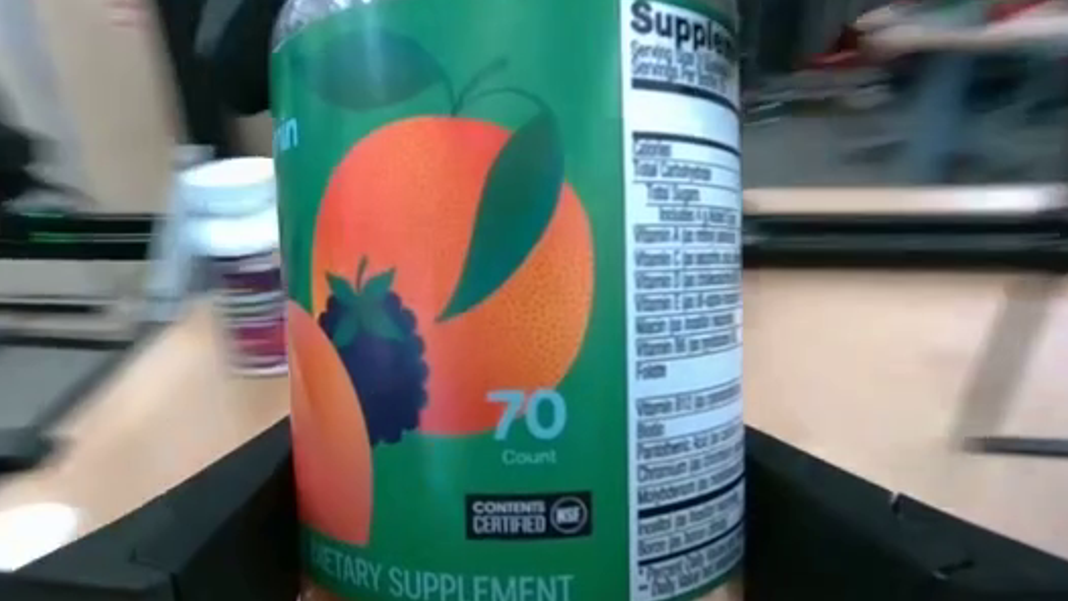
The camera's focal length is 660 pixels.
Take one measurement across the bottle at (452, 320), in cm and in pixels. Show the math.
Actual span ≈ 5.5 cm
Edge pixels: (289, 323), (740, 317)
Apparent span = √((740 − 289)² + (323 − 317)²) = 451 px
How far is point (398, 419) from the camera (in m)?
0.07
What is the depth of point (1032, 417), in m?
0.34
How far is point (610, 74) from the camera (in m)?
0.07
